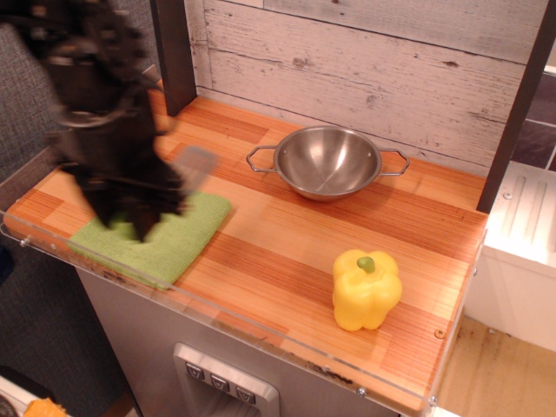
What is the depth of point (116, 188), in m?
0.35
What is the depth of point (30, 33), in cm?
26.7
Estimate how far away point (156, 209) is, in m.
0.37
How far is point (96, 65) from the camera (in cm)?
27.1
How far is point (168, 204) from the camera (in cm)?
33.4
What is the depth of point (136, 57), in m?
0.30
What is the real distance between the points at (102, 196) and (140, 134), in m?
0.06
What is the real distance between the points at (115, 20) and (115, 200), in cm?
14.3
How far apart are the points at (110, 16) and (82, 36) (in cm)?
2.7
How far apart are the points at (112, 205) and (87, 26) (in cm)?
15.4
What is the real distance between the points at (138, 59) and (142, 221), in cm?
10.6
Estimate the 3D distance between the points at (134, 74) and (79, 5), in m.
0.06
